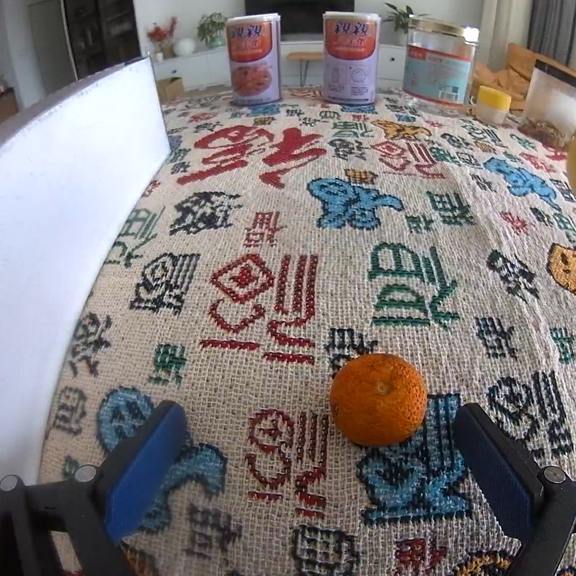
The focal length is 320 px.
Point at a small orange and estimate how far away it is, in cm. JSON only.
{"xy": [378, 399], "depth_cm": 9.1}
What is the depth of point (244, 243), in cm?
16.4
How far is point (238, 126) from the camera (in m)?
0.27
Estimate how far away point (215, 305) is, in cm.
13.9
